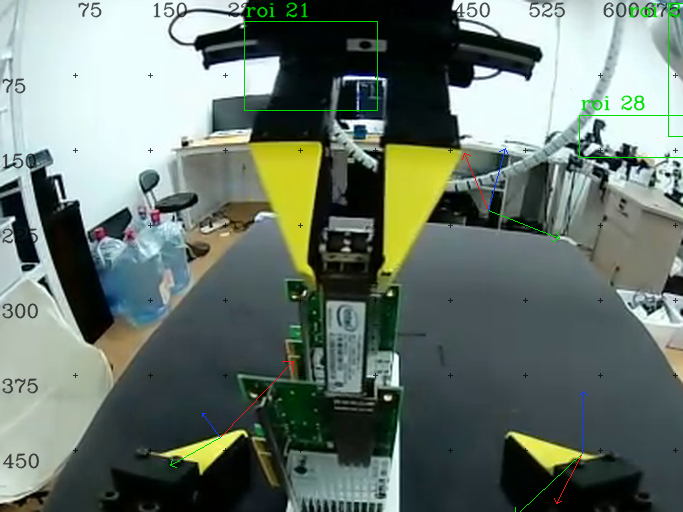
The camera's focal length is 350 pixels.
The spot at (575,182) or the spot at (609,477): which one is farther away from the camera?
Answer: The spot at (575,182).
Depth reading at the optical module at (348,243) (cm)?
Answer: 10.4 centimeters.
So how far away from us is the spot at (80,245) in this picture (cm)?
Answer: 140.8 centimeters.
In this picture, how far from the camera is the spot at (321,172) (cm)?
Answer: 11.7 centimeters.
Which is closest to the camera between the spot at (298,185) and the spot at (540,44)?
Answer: The spot at (298,185).
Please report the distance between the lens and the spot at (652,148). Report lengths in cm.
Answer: 212.5 centimeters.
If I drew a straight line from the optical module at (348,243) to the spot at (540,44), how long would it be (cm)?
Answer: 332.7 centimeters.
